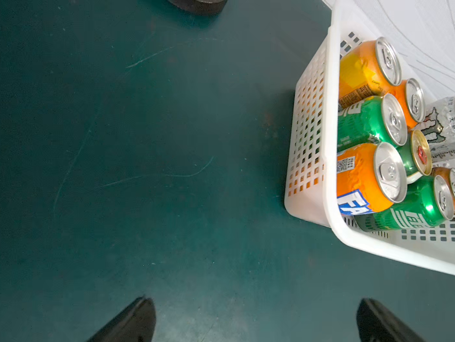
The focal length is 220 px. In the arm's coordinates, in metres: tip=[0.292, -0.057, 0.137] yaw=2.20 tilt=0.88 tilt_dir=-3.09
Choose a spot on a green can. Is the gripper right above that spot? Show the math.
Green can: at (369, 120)
Going straight down, the gripper lands at: (179, 277)
Offset right in the image ≈ 0.150 m
Offset up in the image ≈ 0.141 m
Image right, in the arm's axes = (cos(yaw), sin(yaw)) = (cos(2.20), sin(2.20)) = (-0.589, 0.808)
Image up, in the arm's axes = (-sin(yaw), cos(yaw)) = (-0.808, -0.589)
Move = offset right × image right + offset up × image up = 0.150 × (-0.589, 0.808) + 0.141 × (-0.808, -0.589) = (-0.202, 0.038) m
New position = tip + move = (0.292, -0.057) + (-0.202, 0.038) = (0.090, -0.019) m
Distance to move = √((-0.202)² + 0.038²) = 0.206 m
Lined up (within 0.02 m)? 0.206 ≥ 0.02, so no
